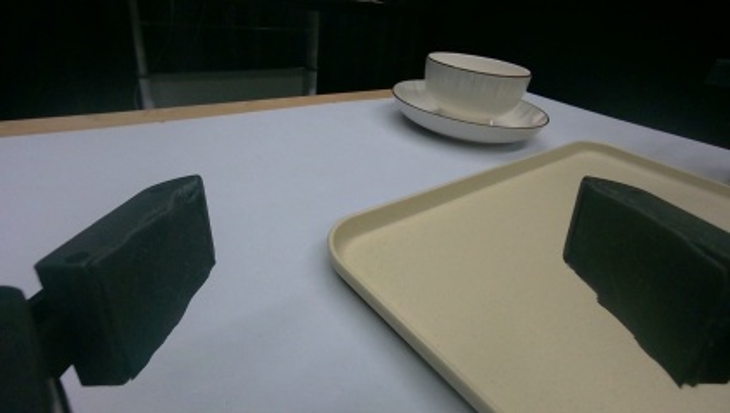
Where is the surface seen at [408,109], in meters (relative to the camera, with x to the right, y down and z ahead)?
(0.046, -0.103, 0.394)

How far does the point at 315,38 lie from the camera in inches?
73.52

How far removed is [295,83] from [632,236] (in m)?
1.983

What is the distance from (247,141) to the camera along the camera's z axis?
33.7 cm

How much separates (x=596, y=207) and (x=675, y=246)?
0.020 metres

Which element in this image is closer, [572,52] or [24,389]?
[24,389]

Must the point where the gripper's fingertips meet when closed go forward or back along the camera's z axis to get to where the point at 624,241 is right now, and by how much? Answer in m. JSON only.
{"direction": "back", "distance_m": 0.031}

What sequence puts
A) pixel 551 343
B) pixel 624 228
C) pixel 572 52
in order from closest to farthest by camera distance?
pixel 624 228 < pixel 551 343 < pixel 572 52

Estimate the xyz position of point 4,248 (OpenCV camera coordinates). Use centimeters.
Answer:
(-18.0, 2.1, 18.5)

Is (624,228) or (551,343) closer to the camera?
(624,228)

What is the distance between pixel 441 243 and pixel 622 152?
0.300m

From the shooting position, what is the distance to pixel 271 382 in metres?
0.143

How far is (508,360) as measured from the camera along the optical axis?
6.37 inches

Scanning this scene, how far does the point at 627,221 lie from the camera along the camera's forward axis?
7.6 cm

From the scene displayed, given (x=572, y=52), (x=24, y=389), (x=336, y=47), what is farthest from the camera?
(x=336, y=47)

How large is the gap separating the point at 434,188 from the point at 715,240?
8.12 inches

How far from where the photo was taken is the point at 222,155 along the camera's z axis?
1.011 feet

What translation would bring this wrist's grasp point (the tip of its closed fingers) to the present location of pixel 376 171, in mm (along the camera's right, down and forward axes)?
(5, -26, 211)

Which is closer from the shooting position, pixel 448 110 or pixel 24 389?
pixel 24 389

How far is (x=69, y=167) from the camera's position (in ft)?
0.854

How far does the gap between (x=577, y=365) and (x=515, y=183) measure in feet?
0.614

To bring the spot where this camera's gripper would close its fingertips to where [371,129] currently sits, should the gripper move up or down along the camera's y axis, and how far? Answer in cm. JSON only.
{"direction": "up", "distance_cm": 7.9}

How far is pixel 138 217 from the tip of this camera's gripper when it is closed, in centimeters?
6.1

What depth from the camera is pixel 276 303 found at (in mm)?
177

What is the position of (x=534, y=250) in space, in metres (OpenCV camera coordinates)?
(0.109, 0.028, 0.240)

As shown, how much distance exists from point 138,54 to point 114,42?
0.265ft

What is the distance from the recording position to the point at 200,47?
1780 mm
